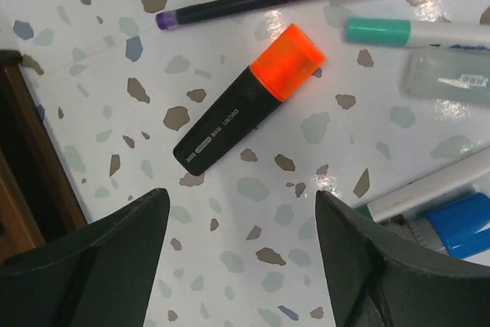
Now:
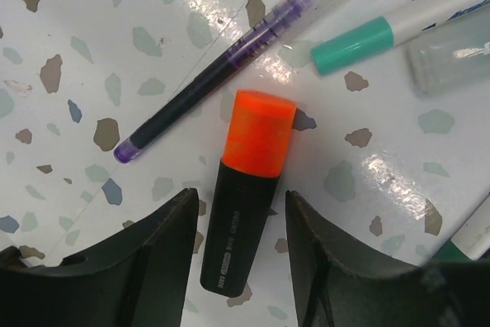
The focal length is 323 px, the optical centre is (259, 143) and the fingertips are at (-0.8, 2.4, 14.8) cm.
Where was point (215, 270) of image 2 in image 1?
[192, 146]
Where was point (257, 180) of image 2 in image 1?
[267, 95]
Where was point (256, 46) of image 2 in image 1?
out of view
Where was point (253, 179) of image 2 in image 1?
[265, 93]
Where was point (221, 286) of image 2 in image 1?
[188, 160]
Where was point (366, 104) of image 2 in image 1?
[363, 79]
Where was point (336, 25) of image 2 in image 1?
[375, 9]
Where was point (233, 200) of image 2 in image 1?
[240, 100]
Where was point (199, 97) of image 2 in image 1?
[247, 8]
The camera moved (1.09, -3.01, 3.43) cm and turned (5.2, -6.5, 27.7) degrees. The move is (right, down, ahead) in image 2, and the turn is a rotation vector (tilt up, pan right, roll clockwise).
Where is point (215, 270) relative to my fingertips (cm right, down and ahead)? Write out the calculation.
Match in image 1: (192, 146)
Lens distortion: small
With the camera's turn undone = (192, 146) rotated by (-5.2, 6.5, -27.7) degrees = (244, 196)
Disparity in y = 196 - 270 = -74 px
Pixels from centre = 196 - 143 = 53 px
Depth = (focal length * move down - pixels from centre * move ahead) / disparity = (323 * (-3.01) - 53 * 3.43) / (-74) = (-972.23 - 181.79) / (-74) = -1154.02 / (-74) = 15.6 cm
Right of the camera = (x - centre x) * depth / focal length = (215 - 259) * 15.6 / 323 = -2.1 cm
Down from the camera = (y - centre y) * depth / focal length = (270 - 143) * 15.6 / 323 = 6.1 cm
Offset = (right, down, depth) - fingertips = (-2.1, 6.1, 15.6) - (-0.8, 2.4, 14.8) = (-1.3, 3.7, 0.8) cm
Would the fingertips close on that exact spot? no
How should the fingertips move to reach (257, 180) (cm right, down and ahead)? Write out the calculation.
Match in image 1: (267, 95)
Lens distortion: small
With the camera's turn undone = (267, 95) rotated by (-5.2, 6.5, -27.7) degrees = (286, 116)
Disparity in y = 116 - 180 = -64 px
Pixels from centre = 116 - 143 = -27 px
Depth = (focal length * move down - pixels from centre * move ahead) / disparity = (323 * (-3.01) - (-27) * 3.43) / (-64) = (-972.23 - (-92.61)) / (-64) = -879.62 / (-64) = 13.7 cm
Right of the camera = (x - centre x) * depth / focal length = (257 - 259) * 13.7 / 323 = -0.1 cm
Down from the camera = (y - centre y) * depth / focal length = (180 - 143) * 13.7 / 323 = 1.6 cm
Offset = (right, down, depth) - fingertips = (-0.1, 1.6, 13.7) - (-0.8, 2.4, 14.8) = (0.7, -0.8, -1.1) cm
Would the fingertips close on that exact spot? maybe
